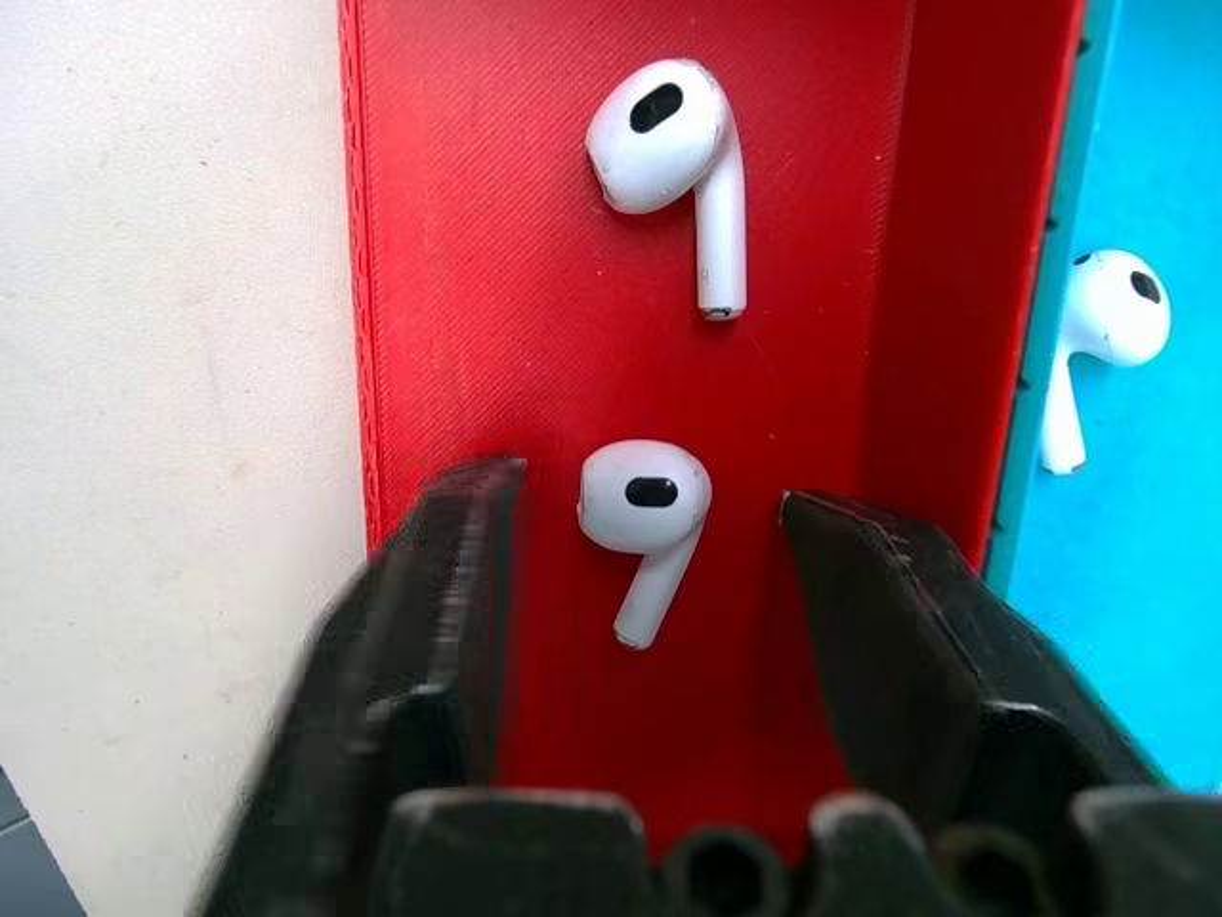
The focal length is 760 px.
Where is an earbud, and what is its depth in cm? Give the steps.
Position in the image: (663, 134)
Endpoints: (638, 71), (728, 318)
Size in the image = sqrt((728 - 638)^2 + (318 - 71)^2) = 263 px
True size: about 3.1 cm
Distance = focal length * true size / size in the image = 760 * 3.1 / 263 = 9.0 cm
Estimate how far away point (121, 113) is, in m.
0.092
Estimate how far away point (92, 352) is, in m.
0.099
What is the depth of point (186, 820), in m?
0.118
